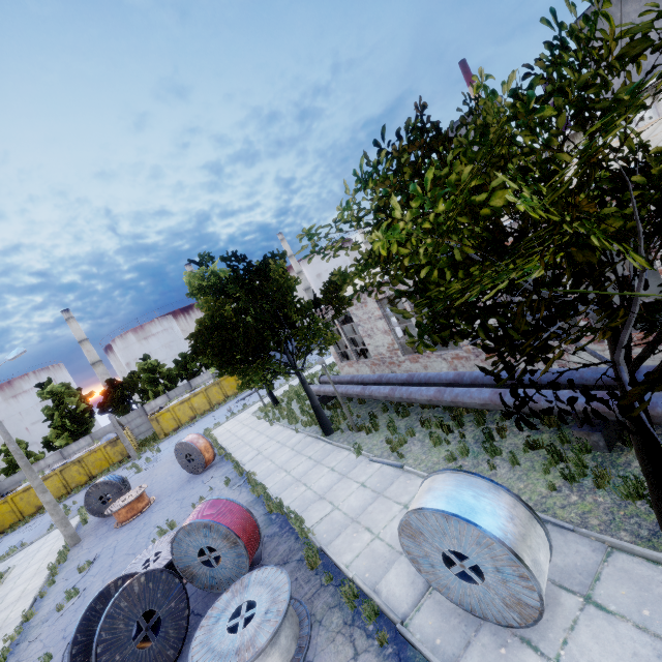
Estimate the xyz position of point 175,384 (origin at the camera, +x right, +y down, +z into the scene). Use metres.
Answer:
(-20.16, 6.90, 42.88)

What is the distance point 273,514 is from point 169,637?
157 inches

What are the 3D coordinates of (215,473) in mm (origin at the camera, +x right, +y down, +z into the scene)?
(-5956, 7345, 17094)

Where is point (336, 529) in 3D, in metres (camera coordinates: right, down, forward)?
(0.15, 5.20, 8.69)

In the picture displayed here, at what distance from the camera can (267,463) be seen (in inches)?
590

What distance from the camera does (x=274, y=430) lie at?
19016 millimetres

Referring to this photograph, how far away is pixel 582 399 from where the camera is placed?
6867 millimetres

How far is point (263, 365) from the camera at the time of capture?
1163cm

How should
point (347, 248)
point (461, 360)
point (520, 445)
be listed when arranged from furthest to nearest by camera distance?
point (461, 360) > point (520, 445) > point (347, 248)

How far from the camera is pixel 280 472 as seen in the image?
13.5m

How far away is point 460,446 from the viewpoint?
8.96 meters

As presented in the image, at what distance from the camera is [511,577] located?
4.43 meters

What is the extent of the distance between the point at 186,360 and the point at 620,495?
50.0m

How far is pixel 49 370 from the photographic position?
61.3m

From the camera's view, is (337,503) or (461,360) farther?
(461,360)

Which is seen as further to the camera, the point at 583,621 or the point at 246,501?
the point at 246,501

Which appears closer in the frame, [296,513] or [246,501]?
[296,513]

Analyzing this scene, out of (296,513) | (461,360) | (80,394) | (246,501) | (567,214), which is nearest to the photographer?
(567,214)

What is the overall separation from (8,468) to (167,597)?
168ft

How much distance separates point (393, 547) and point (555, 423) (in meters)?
5.02

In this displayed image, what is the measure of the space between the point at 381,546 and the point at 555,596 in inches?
136

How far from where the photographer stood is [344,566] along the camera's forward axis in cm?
741

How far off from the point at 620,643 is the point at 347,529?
18.1ft
